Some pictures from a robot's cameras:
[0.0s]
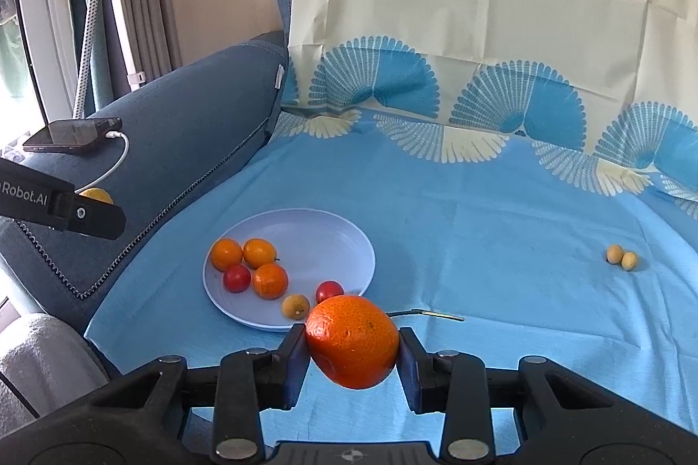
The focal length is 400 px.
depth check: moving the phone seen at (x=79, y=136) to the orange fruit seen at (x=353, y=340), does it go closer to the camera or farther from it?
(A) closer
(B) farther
(A) closer
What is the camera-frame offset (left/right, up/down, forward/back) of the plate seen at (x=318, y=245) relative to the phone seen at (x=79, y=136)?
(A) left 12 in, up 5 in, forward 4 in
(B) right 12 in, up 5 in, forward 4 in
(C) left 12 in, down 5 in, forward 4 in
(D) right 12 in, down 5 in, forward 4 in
(D) right 12 in, down 5 in, forward 4 in
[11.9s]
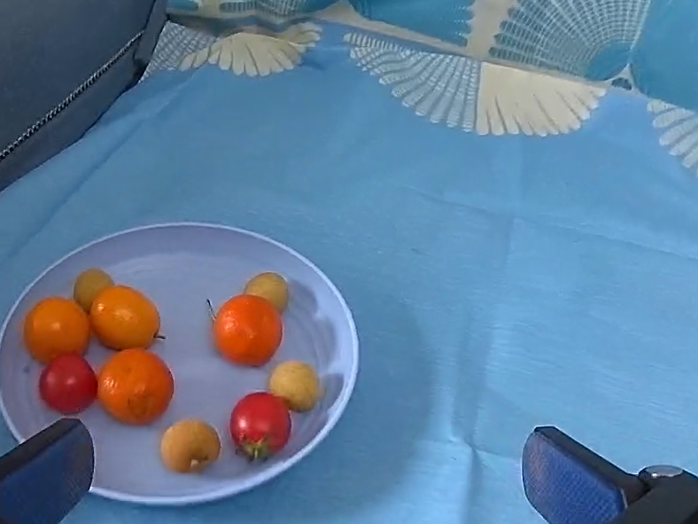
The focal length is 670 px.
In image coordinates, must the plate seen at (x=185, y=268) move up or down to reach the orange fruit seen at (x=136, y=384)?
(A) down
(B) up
(A) down
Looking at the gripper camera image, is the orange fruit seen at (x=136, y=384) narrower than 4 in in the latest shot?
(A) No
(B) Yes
(B) Yes
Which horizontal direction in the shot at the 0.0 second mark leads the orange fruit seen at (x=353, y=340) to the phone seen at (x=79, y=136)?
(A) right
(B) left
(B) left
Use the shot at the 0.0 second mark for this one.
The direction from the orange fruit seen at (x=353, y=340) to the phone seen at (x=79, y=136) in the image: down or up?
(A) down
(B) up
(B) up
